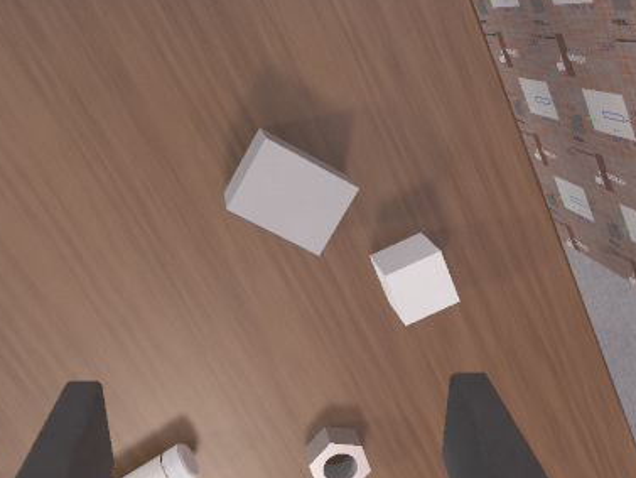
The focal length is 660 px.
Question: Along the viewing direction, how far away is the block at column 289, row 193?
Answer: ~0.249 metres

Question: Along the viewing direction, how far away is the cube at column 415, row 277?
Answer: ~0.270 metres

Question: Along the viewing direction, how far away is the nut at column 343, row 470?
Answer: ~0.317 metres

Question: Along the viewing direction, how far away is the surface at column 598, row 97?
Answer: ~0.768 metres

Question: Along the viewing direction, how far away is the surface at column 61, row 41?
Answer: ~0.240 metres

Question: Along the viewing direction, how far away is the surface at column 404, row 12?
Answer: ~0.260 metres

